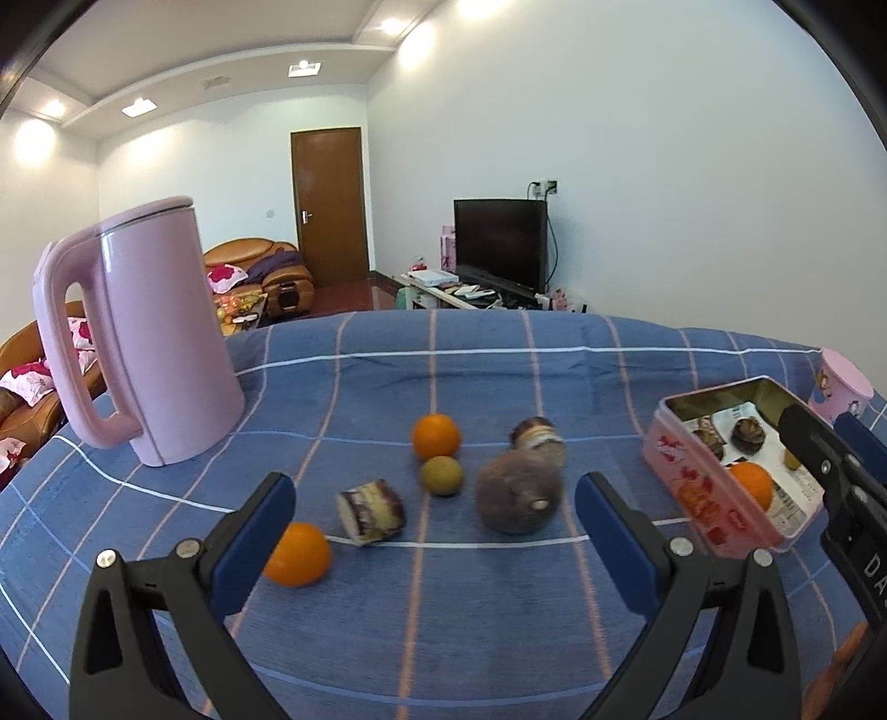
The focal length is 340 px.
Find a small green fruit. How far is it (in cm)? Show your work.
Position in the image: (442, 476)
Edges: (419, 476), (464, 476)
Size in the image = 464 - 419 = 45 px
Physical size ≈ 2.8 cm
Distance from the camera = focal length × physical size / size in the image = 340 × 2.8 / 45 = 21.2 cm
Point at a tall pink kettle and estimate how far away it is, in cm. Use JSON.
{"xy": [149, 343], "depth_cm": 19.2}
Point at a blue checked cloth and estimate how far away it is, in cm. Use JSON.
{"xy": [444, 610], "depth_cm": 14.0}
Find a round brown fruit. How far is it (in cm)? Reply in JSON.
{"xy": [518, 493], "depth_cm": 16.4}
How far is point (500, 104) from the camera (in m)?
1.46
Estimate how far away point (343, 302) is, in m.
3.37
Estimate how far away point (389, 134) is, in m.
2.90
